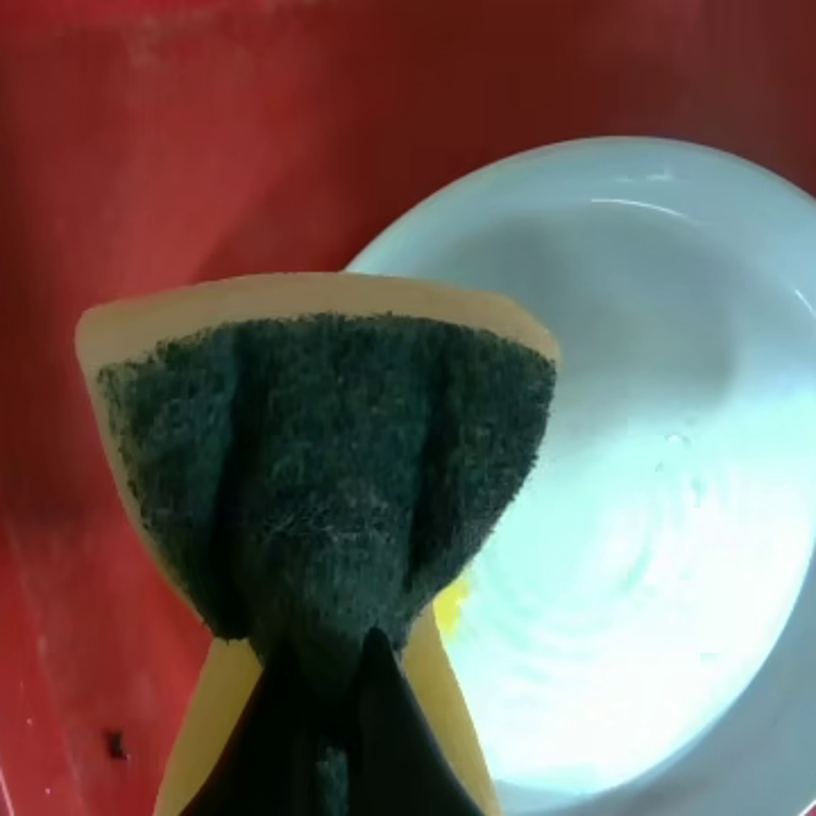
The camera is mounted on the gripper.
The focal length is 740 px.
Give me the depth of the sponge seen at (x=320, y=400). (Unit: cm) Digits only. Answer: 8.5
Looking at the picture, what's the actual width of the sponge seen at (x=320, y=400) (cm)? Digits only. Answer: 5.3
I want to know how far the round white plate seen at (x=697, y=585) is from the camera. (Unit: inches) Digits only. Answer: 7.9
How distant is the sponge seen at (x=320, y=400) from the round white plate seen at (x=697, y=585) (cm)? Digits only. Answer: 16.1
